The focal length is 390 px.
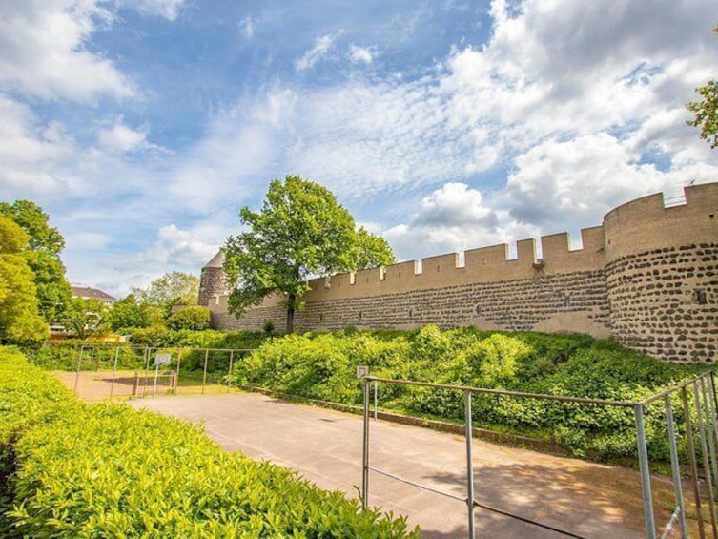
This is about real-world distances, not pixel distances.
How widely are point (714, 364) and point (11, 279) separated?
84.5ft

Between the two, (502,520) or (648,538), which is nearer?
(648,538)

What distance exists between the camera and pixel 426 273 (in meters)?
16.4

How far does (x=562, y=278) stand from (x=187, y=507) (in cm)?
1249

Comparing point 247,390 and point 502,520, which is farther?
point 247,390

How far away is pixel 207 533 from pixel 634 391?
8312mm

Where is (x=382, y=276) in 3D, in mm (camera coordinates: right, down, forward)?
(1146, 316, 18487)

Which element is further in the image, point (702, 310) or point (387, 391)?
point (387, 391)

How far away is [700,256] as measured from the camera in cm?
897

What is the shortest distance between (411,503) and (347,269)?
644 inches

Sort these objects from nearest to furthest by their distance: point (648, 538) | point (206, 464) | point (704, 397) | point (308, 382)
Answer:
point (648, 538)
point (206, 464)
point (704, 397)
point (308, 382)

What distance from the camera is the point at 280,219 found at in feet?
65.7

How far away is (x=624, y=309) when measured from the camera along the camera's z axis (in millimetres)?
10249

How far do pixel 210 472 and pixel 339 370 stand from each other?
10.4 meters

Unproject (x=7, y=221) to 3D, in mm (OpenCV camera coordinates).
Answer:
(-17068, -2316, 19669)

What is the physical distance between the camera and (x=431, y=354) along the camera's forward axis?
12374 mm

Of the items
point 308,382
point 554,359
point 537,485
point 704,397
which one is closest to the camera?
point 704,397

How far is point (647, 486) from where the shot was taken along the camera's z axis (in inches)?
88.0

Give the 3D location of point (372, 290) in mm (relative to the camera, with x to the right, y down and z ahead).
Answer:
(665, 1011, 18879)

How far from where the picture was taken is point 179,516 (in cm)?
215

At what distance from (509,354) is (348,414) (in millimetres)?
4806

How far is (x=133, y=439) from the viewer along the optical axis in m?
3.60

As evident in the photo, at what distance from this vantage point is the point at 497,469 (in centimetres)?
635
